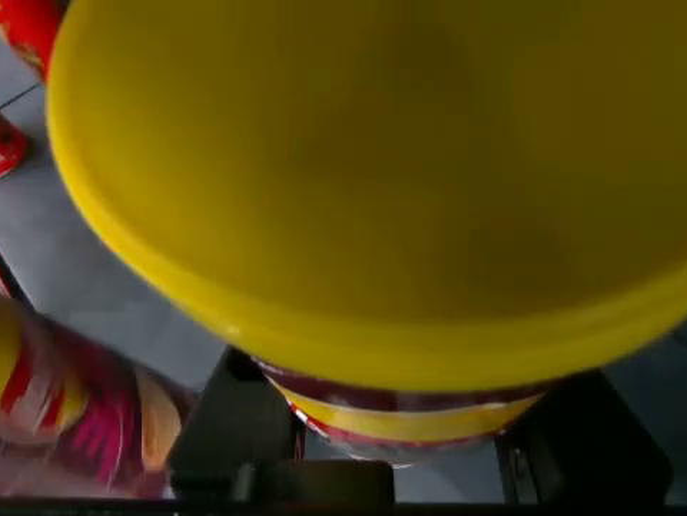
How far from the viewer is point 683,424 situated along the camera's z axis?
25.7cm

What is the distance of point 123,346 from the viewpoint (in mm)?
331

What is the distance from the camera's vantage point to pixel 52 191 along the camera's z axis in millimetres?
419

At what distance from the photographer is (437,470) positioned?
10.26 inches

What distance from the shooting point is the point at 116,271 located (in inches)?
14.31

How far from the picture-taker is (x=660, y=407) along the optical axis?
0.262 m

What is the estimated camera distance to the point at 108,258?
14.62 inches

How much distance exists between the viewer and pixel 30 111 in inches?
18.84
